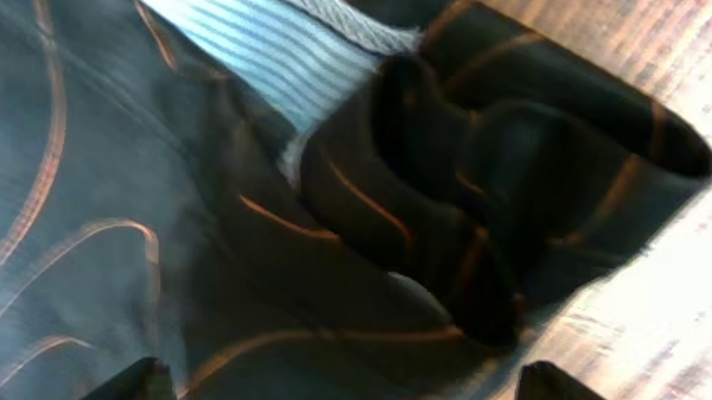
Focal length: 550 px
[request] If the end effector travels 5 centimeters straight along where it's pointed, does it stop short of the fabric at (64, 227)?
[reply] No.
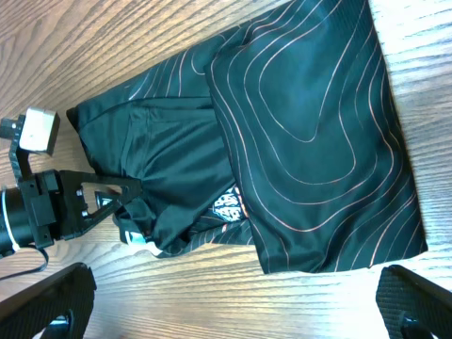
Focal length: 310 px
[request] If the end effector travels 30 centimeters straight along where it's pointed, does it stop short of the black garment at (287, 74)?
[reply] No.
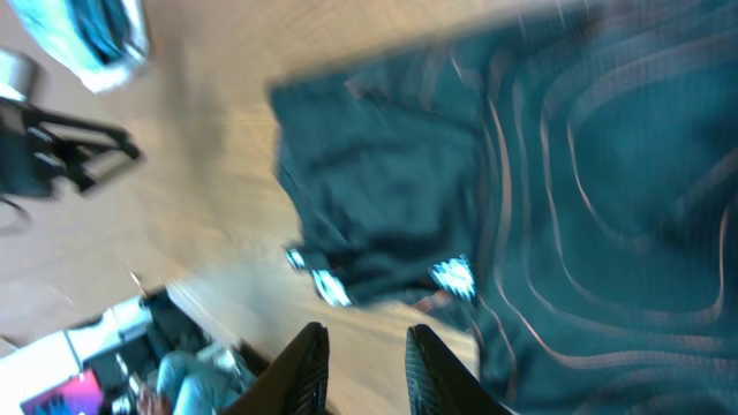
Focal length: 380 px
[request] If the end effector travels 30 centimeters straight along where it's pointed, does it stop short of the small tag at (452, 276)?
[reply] No.
